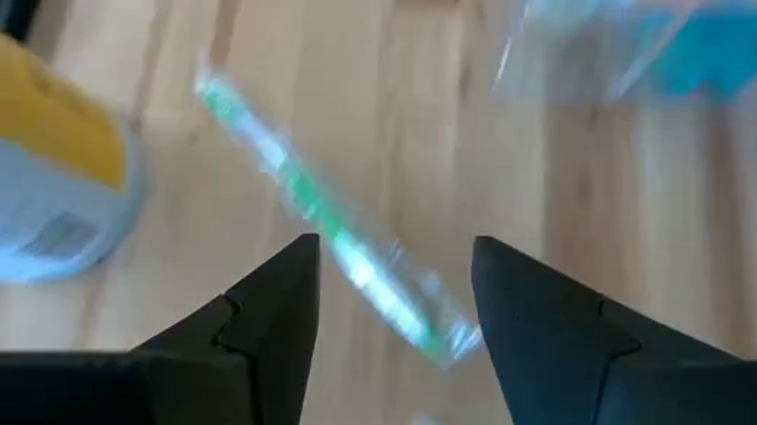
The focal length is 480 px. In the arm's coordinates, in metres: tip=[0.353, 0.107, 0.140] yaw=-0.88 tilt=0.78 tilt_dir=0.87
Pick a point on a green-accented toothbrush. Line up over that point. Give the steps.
Green-accented toothbrush: at (333, 246)
Where the gripper would land: (421, 325)
Gap right in the image ≈ -0.040 m
Gap up in the image ≈ 0.038 m
Image right, in the arm's axes = (cos(yaw), sin(yaw)) = (cos(-0.88), sin(-0.88)) = (0.637, -0.771)
Image up, in the arm's axes = (-sin(yaw), cos(yaw)) = (0.771, 0.637)
Move = gap right × image right + gap up × image up = -0.040 × (0.637, -0.771) + 0.038 × (0.771, 0.637) = (0.004, 0.055) m
New position = tip + move = (0.353, 0.107) + (0.004, 0.055) = (0.357, 0.162) m
Length of the move = √(0.004² + 0.055²) = 0.055 m
Lined up to begin with (within 0.02 m)? 0.055 ≥ 0.02, so no
